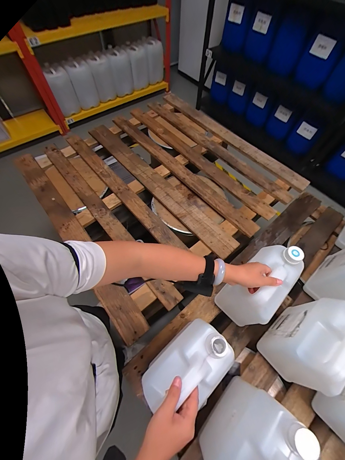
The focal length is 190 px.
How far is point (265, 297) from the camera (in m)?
0.507
